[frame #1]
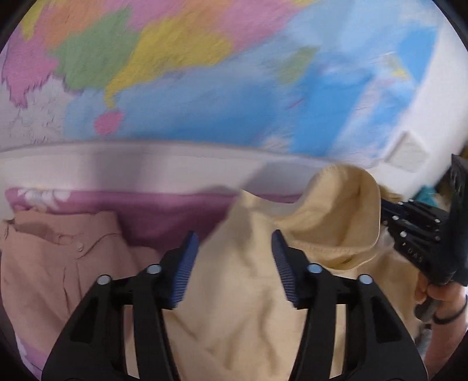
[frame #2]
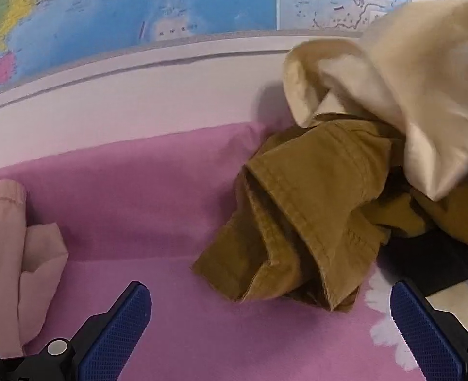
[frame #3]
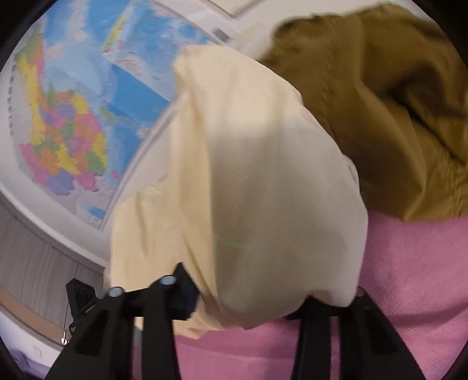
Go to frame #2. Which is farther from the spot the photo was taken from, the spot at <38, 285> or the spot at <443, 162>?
the spot at <38, 285>
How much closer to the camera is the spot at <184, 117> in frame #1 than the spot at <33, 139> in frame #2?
0.126 metres
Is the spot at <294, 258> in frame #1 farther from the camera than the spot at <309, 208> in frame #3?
yes
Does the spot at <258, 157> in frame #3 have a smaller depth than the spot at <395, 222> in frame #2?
yes
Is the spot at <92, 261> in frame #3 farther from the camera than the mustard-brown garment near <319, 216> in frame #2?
yes
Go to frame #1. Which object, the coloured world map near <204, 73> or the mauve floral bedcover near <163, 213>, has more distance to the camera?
the mauve floral bedcover
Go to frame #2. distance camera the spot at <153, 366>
roughly 0.180 metres
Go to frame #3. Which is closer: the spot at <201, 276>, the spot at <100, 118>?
the spot at <201, 276>
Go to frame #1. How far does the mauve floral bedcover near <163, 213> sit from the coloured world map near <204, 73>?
roughly 0.201 metres
